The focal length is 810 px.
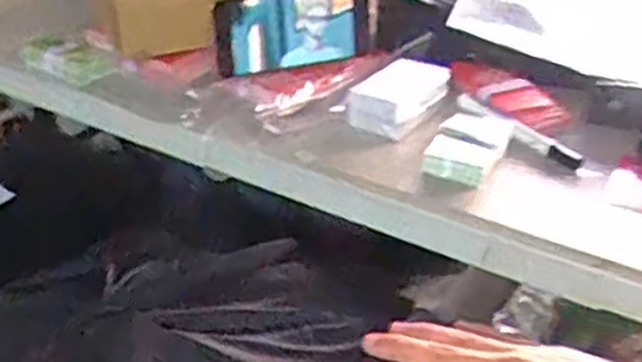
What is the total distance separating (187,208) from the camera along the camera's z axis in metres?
1.19

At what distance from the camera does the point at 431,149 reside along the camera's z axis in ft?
2.26

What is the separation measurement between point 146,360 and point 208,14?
12.96 inches

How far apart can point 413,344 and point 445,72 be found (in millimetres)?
324

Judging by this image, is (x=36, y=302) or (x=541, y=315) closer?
(x=36, y=302)

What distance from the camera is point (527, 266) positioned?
60.7 cm

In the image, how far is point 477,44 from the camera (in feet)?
2.60

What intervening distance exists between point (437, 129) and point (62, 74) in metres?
0.39

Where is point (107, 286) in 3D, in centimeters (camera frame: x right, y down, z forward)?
(-15.8, 7.8, 59.4)

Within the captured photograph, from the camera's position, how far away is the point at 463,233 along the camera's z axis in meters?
0.64

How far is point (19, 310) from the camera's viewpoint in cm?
57.1

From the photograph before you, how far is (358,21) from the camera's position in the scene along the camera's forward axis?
2.700 feet

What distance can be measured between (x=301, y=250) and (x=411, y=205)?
1.422 feet

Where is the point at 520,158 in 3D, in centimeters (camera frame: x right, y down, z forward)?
(17.2, -2.0, 70.8)

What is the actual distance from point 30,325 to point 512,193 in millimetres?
383

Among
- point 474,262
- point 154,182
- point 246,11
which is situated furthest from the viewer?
point 154,182

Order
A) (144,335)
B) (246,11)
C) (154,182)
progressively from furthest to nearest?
(154,182) > (246,11) > (144,335)

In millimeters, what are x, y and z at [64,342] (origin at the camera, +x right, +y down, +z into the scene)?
(-172, 109, 539)

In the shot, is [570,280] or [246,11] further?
[246,11]

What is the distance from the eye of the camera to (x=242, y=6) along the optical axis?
746mm

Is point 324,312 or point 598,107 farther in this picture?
point 598,107

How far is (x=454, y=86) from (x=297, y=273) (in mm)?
283

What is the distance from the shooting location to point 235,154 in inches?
28.30
